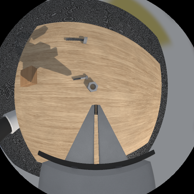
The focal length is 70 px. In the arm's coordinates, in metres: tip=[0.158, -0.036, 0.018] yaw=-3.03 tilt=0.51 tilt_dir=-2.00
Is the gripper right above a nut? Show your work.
Nut: pixel (95, 86)
Going straight down, the gripper lands at: (88, 100)
Offset right in the picture ≈ 0.016 m
Offset up in the picture ≈ 0.038 m
Picture right, in the arm's axes = (cos(yaw), sin(yaw)) = (cos(-3.03), sin(-3.03)) = (-0.994, -0.111)
Picture up, in the arm's axes = (-sin(yaw), cos(yaw)) = (0.111, -0.994)
Move = offset right × picture right + offset up × picture up = 0.016 × (-0.994, -0.111) + 0.038 × (0.111, -0.994) = (-0.012, -0.040) m
Target = tip + move = (0.158, -0.036) + (-0.012, -0.040) = (0.146, -0.076) m
Length of the move = √((-0.012)² + (-0.040)²) = 0.042 m
Lined up (within 0.02 m)? 0.042 ≥ 0.02, so no
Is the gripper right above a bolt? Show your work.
Bolt: pixel (81, 78)
Going straight down, the gripper lands at: (88, 100)
Offset right in the picture ≈ -0.022 m
Offset up in the picture ≈ 0.062 m
Picture right, in the arm's axes = (cos(yaw), sin(yaw)) = (cos(-3.03), sin(-3.03)) = (-0.994, -0.111)
Picture up, in the arm's axes = (-sin(yaw), cos(yaw)) = (0.111, -0.994)
Move = offset right × picture right + offset up × picture up = -0.022 × (-0.994, -0.111) + 0.062 × (0.111, -0.994) = (0.029, -0.059) m
Target = tip + move = (0.158, -0.036) + (0.029, -0.059) = (0.187, -0.095) m
Length of the move = √(0.029² + (-0.059)²) = 0.066 m
Lined up (within 0.02 m)? 0.066 ≥ 0.02, so no
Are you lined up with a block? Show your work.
Block: pixel (28, 76)
Going straight down, the gripper lands at: (88, 100)
Offset right in the picture ≈ -0.170 m
Offset up in the picture ≈ 0.069 m
Picture right, in the arm's axes = (cos(yaw), sin(yaw)) = (cos(-3.03), sin(-3.03)) = (-0.994, -0.111)
Picture up, in the arm's axes = (-sin(yaw), cos(yaw)) = (0.111, -0.994)
Move = offset right × picture right + offset up × picture up = -0.170 × (-0.994, -0.111) + 0.069 × (0.111, -0.994) = (0.177, -0.050) m
Target = tip + move = (0.158, -0.036) + (0.177, -0.050) = (0.335, -0.086) m
Length of the move = √(0.177² + (-0.050)²) = 0.184 m
Lined up (within 0.02 m)? 0.184 ≥ 0.02, so no
